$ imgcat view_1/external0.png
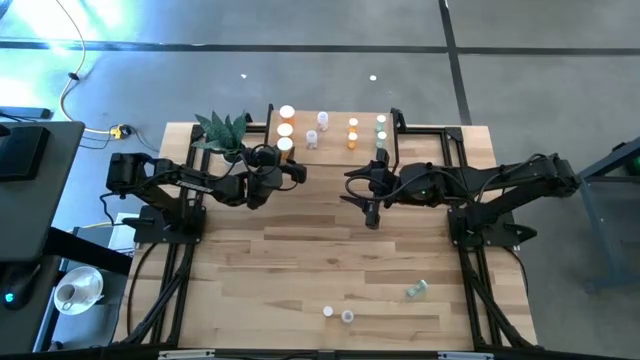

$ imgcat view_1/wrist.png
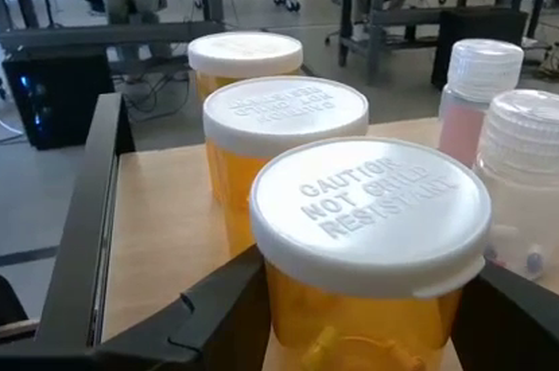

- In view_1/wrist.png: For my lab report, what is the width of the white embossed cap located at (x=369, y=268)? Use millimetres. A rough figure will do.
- about 43 mm
